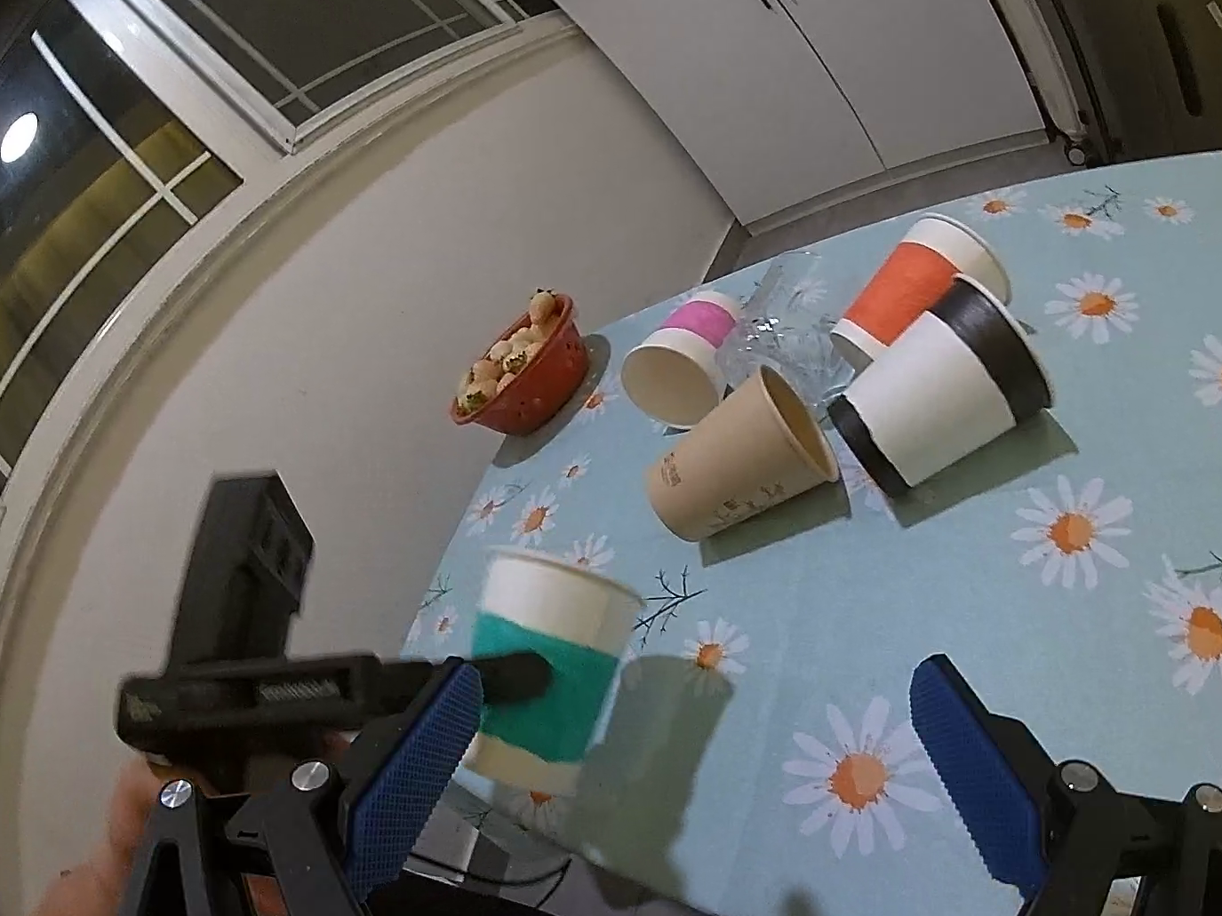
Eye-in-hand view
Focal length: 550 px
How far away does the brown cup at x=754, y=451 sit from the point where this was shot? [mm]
About 254 millimetres.
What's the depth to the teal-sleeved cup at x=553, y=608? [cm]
About 19.9 centimetres.
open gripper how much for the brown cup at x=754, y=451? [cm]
About 5.5 centimetres.
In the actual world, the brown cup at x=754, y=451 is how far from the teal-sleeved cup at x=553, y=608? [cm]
About 11.8 centimetres.
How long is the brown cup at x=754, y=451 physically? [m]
About 0.102 metres.
